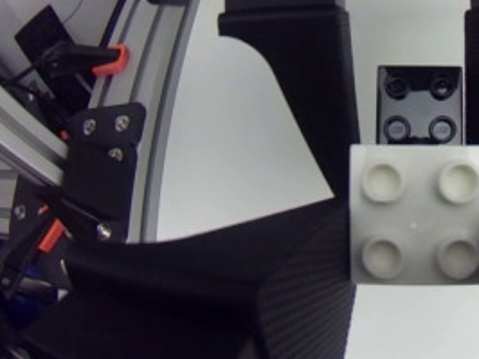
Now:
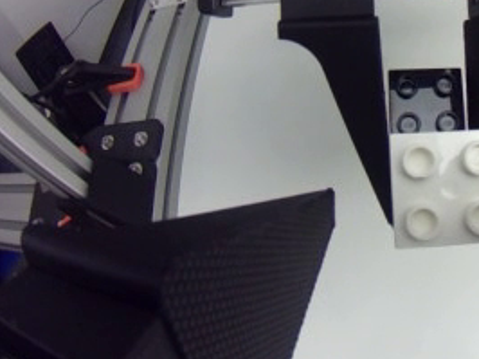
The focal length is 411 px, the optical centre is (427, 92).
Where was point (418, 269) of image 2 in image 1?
hidden
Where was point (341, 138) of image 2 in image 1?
hidden
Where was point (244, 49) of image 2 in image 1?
hidden
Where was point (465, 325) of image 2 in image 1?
[460, 336]
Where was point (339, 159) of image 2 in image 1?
hidden
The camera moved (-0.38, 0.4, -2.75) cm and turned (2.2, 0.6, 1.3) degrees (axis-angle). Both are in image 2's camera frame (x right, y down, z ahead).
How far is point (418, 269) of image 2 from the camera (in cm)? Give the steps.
In image 1: hidden, so can't triangulate
Depth ≈ 28.4 cm
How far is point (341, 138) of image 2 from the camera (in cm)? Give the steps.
In image 1: hidden, so can't triangulate
Depth ≈ 34.6 cm
